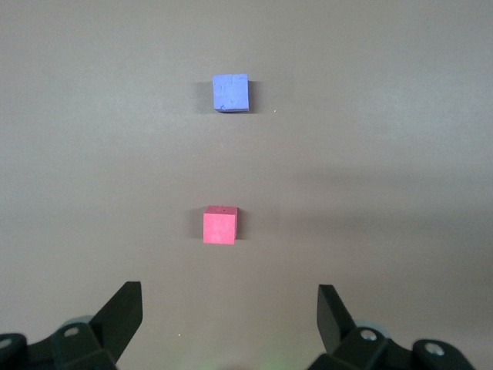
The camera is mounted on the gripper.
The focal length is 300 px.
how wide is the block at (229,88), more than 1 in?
Yes.
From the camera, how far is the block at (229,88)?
Roughly 52.2 cm.
